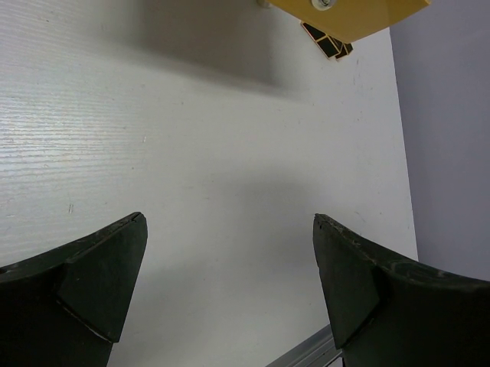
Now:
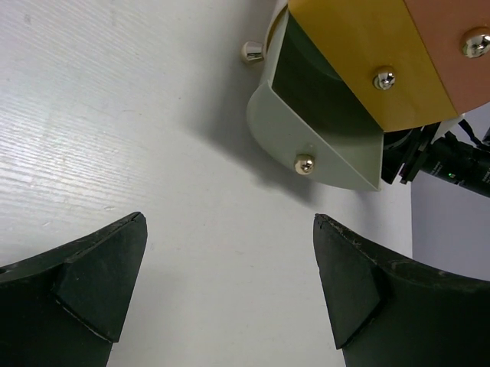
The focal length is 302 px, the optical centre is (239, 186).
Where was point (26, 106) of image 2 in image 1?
out of view
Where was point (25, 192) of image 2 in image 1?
out of view
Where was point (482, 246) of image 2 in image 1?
[478, 112]
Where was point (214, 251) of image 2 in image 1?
[154, 195]
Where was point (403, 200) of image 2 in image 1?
[387, 83]
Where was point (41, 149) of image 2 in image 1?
out of view
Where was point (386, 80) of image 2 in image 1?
out of view
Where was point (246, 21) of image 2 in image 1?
out of view
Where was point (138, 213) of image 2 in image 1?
on the gripper
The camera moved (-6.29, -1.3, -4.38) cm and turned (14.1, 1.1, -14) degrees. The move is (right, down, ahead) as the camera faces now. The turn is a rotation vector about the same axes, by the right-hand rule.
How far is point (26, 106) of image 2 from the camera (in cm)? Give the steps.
Match in image 1: out of view, so can't triangulate
Estimated depth ≈ 20.3 cm
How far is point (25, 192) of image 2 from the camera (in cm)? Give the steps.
Match in image 1: out of view, so can't triangulate
Estimated depth ≈ 19.8 cm
